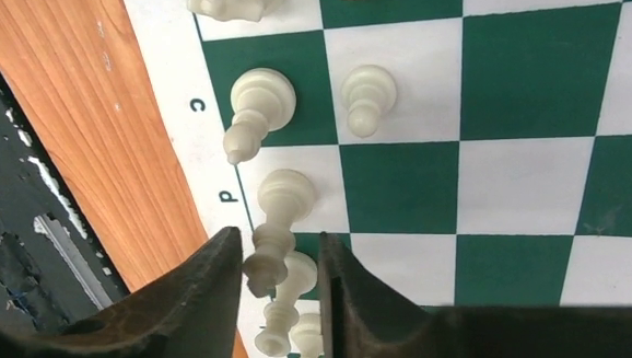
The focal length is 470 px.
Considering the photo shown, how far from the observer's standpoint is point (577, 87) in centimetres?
12.9

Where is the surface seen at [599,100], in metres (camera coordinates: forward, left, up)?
(0.130, -0.077, 0.021)

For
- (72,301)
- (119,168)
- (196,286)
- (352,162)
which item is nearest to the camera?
(196,286)

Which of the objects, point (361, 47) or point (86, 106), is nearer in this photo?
point (361, 47)

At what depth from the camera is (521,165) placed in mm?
145

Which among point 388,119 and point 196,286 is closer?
point 196,286

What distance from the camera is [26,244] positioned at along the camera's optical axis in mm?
212

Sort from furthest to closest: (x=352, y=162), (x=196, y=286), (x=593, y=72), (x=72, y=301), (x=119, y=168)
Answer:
(x=72, y=301), (x=119, y=168), (x=352, y=162), (x=593, y=72), (x=196, y=286)

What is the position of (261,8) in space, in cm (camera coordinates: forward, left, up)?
(10.9, 1.3, 4.0)

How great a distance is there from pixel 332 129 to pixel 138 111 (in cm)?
6.8

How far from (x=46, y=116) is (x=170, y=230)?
6.3cm

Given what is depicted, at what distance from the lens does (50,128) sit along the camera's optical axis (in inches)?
6.68

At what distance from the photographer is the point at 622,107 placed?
0.130 m

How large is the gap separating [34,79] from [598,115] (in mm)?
179

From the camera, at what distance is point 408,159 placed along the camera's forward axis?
0.494 feet

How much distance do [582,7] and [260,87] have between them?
8.6 centimetres

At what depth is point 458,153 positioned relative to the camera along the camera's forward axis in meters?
0.146

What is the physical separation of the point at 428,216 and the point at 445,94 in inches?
1.76

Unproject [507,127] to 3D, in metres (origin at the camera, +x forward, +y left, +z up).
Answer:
(0.139, -0.056, 0.015)

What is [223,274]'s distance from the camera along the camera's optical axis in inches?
4.20

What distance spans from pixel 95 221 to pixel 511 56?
0.549 feet

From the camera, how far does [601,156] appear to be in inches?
5.47

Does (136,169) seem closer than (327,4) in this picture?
No
